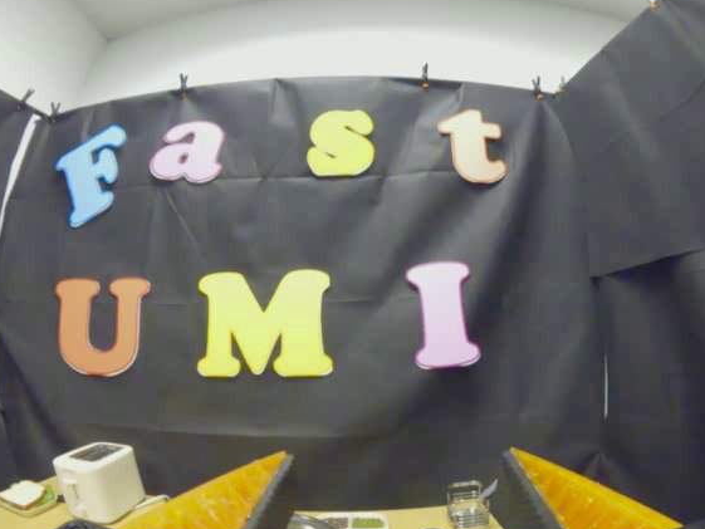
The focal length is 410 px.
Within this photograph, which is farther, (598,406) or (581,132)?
(581,132)

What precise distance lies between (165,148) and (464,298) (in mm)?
1046

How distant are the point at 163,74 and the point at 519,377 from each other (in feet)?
6.581

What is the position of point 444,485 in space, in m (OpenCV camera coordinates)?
(0.227, 0.644, 0.879)

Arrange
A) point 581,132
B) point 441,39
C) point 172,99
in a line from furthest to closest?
point 441,39 → point 172,99 → point 581,132

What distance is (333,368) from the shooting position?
0.987 meters

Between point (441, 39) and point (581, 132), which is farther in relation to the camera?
point (441, 39)

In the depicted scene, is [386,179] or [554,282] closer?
[554,282]

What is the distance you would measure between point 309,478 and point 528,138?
1.295 metres

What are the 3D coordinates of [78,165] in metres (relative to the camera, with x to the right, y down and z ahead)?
(-0.936, -0.406, 1.105)

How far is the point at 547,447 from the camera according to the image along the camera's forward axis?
87.0 centimetres

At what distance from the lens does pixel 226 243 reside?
1098mm

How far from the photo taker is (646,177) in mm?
766

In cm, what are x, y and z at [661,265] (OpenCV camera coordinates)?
(68.0, -1.6, 70.8)

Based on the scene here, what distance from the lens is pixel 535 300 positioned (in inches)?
39.12

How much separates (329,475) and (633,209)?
108.7cm

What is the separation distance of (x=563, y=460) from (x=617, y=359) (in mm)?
342

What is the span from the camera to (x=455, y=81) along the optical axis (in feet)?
4.166

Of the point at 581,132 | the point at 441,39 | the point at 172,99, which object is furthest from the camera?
the point at 441,39

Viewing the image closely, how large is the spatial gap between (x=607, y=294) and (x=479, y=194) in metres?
0.482

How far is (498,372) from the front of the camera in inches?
37.75

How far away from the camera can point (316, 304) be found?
104.2 cm

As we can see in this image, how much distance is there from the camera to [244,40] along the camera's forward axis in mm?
1683
